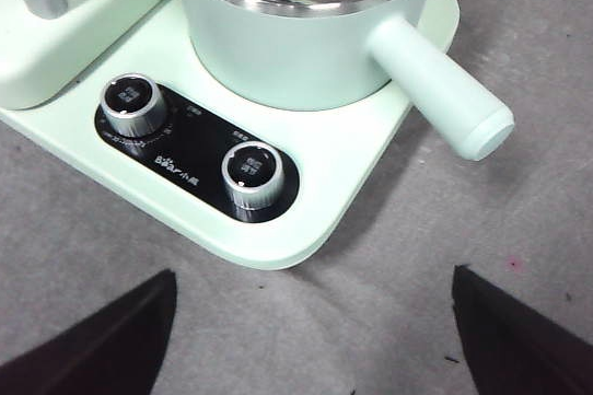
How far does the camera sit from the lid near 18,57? The distance from the camera to the lid near 18,57 is 28.2 centimeters.
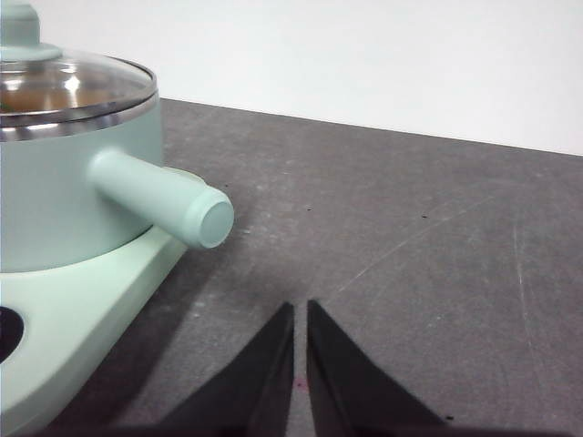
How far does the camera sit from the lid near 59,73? The distance from the camera to the lid near 59,73 is 26.1 centimeters.
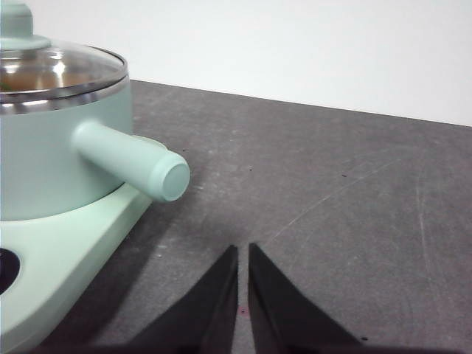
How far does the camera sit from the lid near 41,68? The distance from the camera to the lid near 41,68 is 25.5 centimeters.
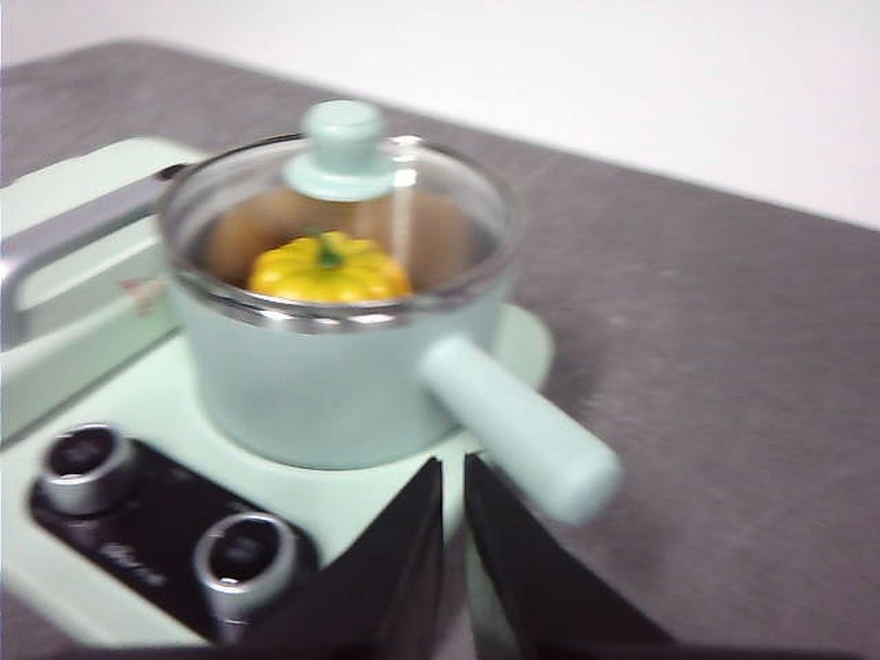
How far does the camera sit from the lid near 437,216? The distance from the camera to the lid near 437,216 is 32.4 centimeters.
